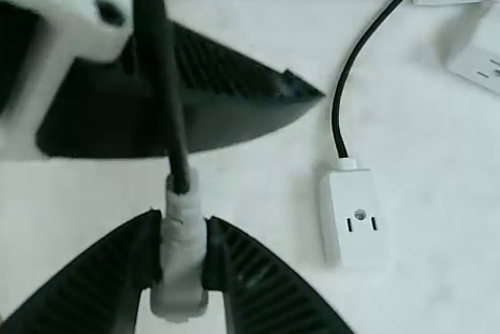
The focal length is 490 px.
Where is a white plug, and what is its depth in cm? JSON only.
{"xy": [352, 219], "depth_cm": 24.0}
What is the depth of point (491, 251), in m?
0.25
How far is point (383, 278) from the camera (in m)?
0.24
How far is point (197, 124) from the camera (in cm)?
10.3
